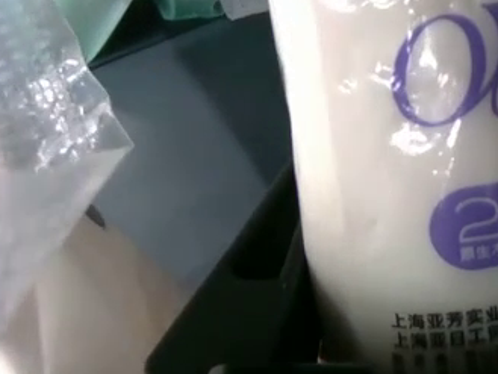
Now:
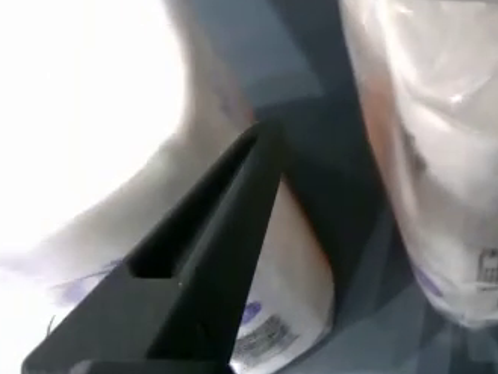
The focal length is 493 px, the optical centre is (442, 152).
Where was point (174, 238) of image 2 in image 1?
on the gripper
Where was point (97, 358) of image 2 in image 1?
on the gripper
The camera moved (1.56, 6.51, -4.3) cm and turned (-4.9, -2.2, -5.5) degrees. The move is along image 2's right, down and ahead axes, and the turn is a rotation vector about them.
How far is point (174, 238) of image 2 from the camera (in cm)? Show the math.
Same point in image 1: it moves with the camera, so can't triangulate
Depth: about 8.5 cm
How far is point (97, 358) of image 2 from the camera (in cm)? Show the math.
Same point in image 1: it moves with the camera, so can't triangulate
Depth: about 6.3 cm
